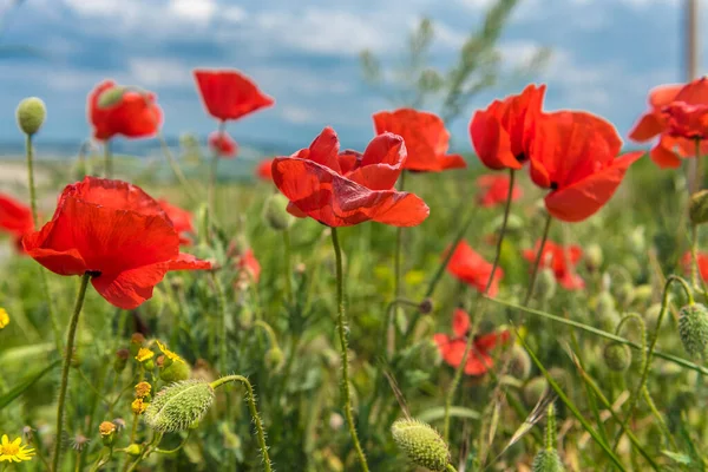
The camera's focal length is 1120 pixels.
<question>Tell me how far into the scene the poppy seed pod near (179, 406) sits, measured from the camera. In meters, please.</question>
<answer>I'd say 0.330m.</answer>
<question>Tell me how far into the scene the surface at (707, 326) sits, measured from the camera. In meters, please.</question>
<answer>I'd say 0.392m.</answer>
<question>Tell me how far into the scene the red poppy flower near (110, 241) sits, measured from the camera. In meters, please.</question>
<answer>I'd say 0.353m.</answer>
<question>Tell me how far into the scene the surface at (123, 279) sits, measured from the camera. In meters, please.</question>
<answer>I'd say 0.362m.</answer>
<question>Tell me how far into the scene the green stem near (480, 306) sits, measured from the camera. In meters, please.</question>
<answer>I'd say 0.490m.</answer>
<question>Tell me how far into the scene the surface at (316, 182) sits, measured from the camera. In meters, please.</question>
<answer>I'd say 0.349m.</answer>
